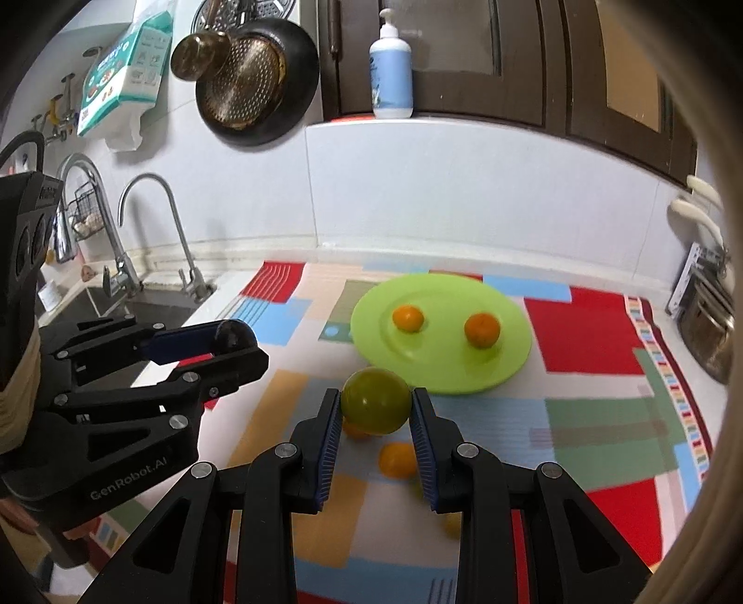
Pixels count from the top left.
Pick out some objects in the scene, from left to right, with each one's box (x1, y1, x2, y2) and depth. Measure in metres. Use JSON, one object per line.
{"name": "metal faucet", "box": [118, 172, 212, 301], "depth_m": 0.448}
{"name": "green plate", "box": [351, 274, 532, 394], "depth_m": 0.308}
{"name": "orange fruit", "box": [378, 442, 417, 479], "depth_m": 0.197}
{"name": "orange fruit", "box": [392, 305, 424, 333], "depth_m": 0.328}
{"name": "orange fruit", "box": [464, 313, 501, 348], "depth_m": 0.299}

